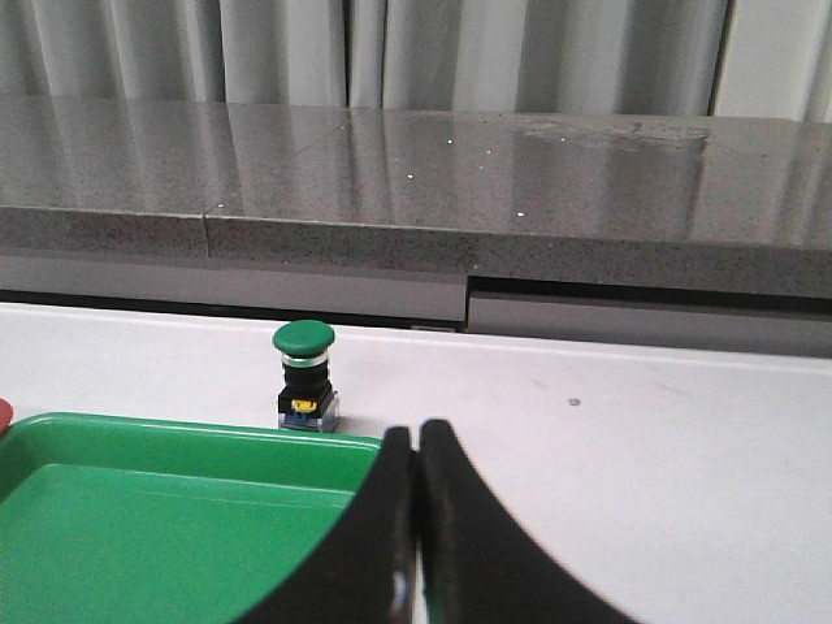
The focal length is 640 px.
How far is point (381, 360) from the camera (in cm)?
51.7
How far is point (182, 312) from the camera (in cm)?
60.1
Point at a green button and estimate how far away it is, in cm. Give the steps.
Location: (302, 338)
Opposite edges: (273, 338), (334, 338)
Size in the image = 334 - 273 = 61 px
Real size ≈ 3.7 cm
Distance from the camera = focal length × real size / size in the image = 640 × 3.7 / 61 = 38.8 cm
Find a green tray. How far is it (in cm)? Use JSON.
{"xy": [137, 520], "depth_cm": 35.5}
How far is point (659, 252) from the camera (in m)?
0.50
